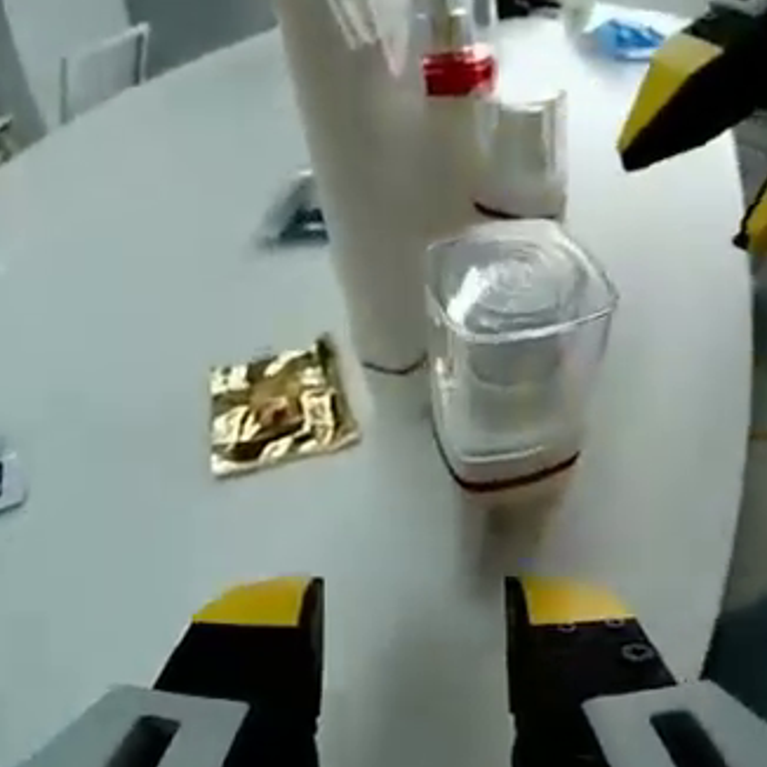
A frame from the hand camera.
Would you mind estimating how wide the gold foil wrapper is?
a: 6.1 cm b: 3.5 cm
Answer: a
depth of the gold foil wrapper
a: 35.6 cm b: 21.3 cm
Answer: b
